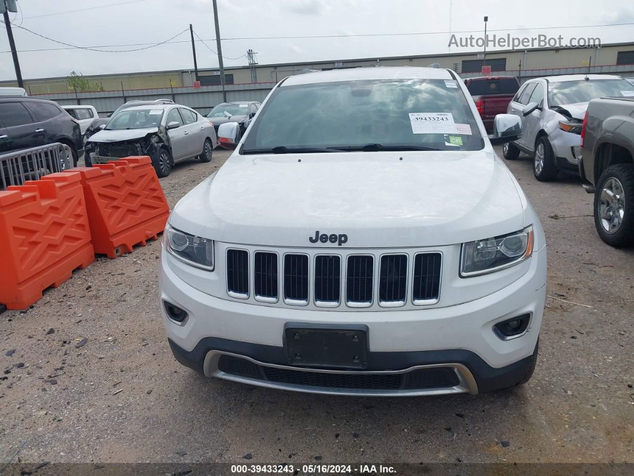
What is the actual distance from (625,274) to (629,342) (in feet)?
4.57

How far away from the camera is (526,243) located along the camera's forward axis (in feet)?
7.43

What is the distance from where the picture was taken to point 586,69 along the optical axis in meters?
32.3

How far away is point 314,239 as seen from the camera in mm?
2172

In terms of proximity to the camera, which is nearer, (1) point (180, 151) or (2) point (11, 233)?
(2) point (11, 233)

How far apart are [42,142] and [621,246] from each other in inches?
382

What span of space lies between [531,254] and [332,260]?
3.08 ft

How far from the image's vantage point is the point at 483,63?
41908 millimetres

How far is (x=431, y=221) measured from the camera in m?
2.18

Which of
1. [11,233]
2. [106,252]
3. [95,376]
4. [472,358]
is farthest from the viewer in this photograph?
[106,252]

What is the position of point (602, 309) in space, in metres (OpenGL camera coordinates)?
(2.19, -0.55, -3.75)

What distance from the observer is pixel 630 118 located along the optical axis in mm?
4637

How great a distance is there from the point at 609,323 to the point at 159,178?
372 inches

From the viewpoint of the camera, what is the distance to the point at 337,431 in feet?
8.35

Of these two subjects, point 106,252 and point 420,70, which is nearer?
point 420,70

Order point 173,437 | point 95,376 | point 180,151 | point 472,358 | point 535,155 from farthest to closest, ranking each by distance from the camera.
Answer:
point 180,151
point 535,155
point 95,376
point 173,437
point 472,358

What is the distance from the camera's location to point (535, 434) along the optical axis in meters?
2.45

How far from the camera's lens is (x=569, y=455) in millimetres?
2289

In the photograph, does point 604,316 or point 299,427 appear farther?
point 604,316

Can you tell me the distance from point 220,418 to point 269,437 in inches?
13.3

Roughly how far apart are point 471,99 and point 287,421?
2.64 m

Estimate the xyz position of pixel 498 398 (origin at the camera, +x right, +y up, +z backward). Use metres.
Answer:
(1.02, -0.90, -2.75)

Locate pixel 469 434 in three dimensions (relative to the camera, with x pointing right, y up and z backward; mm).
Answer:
(775, -999, -2478)
